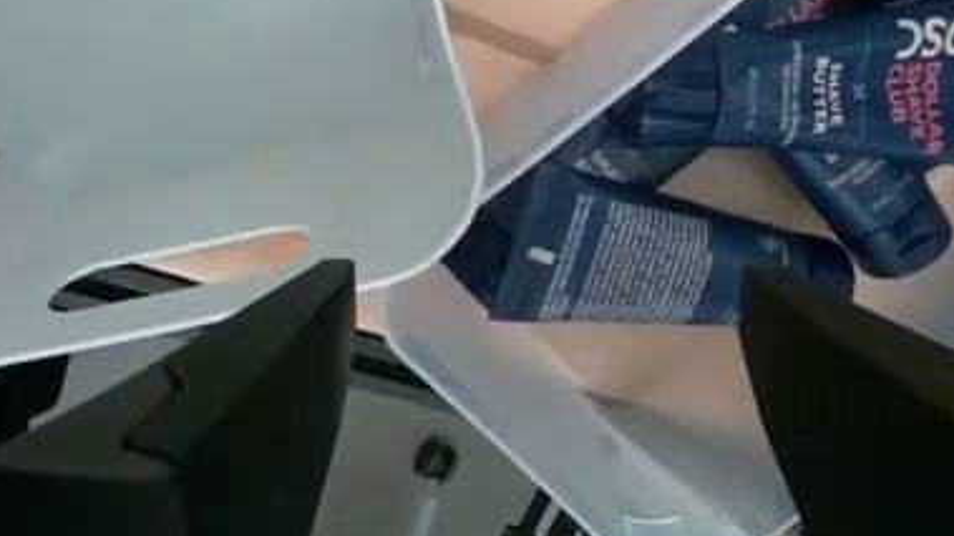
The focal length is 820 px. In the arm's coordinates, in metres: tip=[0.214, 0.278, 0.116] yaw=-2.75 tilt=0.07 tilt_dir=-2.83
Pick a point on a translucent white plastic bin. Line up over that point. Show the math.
Translucent white plastic bin: at (612, 406)
Going straight down, the gripper lands at: (480, 58)
Error right in the picture ≈ 0.045 m
Error up in the picture ≈ -0.117 m
Picture right, in the arm's axes = (cos(yaw), sin(yaw)) = (cos(-2.75), sin(-2.75)) = (-0.924, -0.382)
Picture up, in the arm's axes = (-sin(yaw), cos(yaw)) = (0.382, -0.924)
Move = error right · picture right + error up · picture up = 0.045 · (-0.924, -0.382) + (-0.117) · (0.382, -0.924) = (-0.086, 0.091) m
Goal = tip + move = (0.214, 0.278) + (-0.086, 0.091) = (0.128, 0.369) m
Length of the move = √((-0.086)² + 0.091²) = 0.125 m
Lined up already (within 0.02 m)? 0.125 ≥ 0.02, so no
